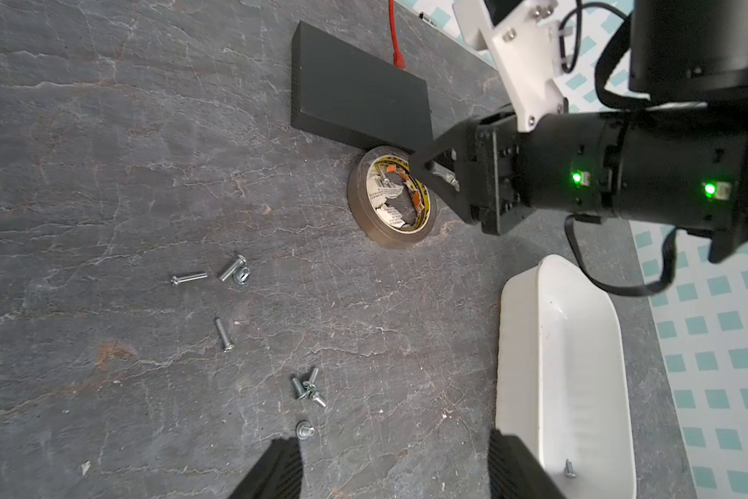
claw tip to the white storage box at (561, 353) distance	44 centimeters.
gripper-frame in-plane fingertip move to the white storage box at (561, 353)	22 centimeters to the right, then 23 centimeters down.
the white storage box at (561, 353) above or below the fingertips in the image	Above.
